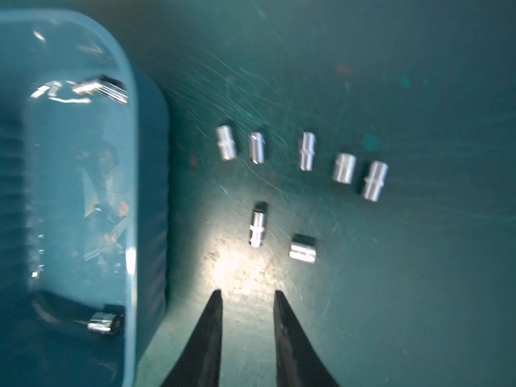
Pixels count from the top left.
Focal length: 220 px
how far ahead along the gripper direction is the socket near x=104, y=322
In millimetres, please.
61 mm
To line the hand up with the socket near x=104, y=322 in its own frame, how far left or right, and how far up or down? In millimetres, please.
125 mm to the left; 101 mm down
